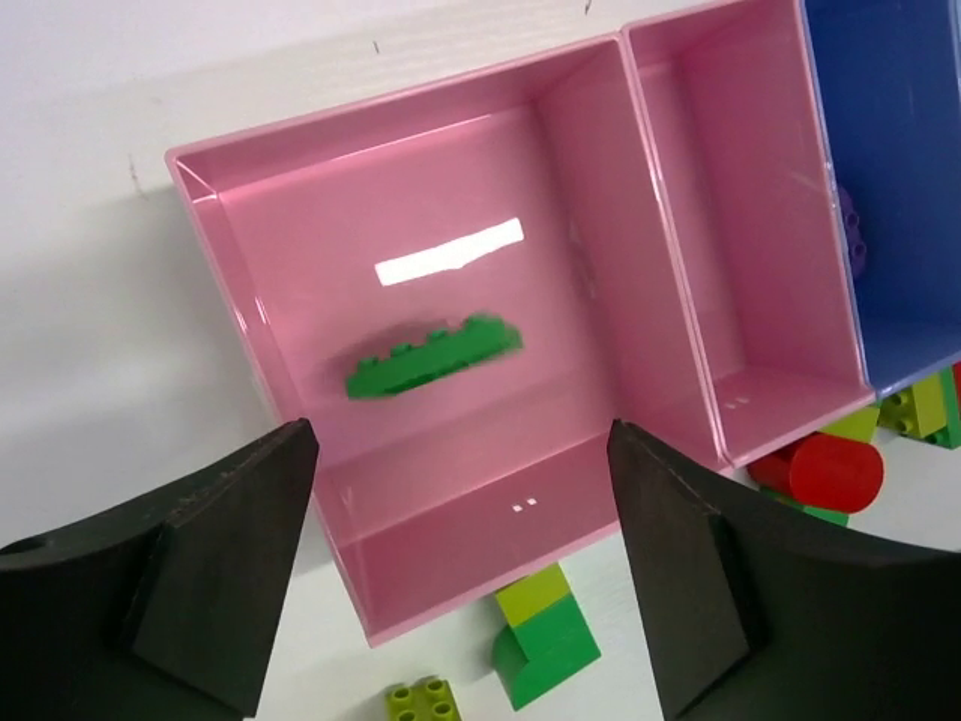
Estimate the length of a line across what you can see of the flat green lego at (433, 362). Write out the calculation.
True span: about 1.5 cm
Edge pixels: (425, 339), (439, 378)
Span in pixels = sqrt((439 - 425)^2 + (378 - 339)^2) = 41 px
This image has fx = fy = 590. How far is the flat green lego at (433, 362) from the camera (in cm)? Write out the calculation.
Distance = focal length * true span / span in pixels = 590 * 1.5 / 41 = 21.6 cm
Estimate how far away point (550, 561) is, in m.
0.210
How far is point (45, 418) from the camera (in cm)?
22.5
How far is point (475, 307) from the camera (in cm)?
26.4
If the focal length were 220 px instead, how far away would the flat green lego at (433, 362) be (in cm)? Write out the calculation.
Distance = focal length * true span / span in pixels = 220 * 1.5 / 41 = 8.0 cm
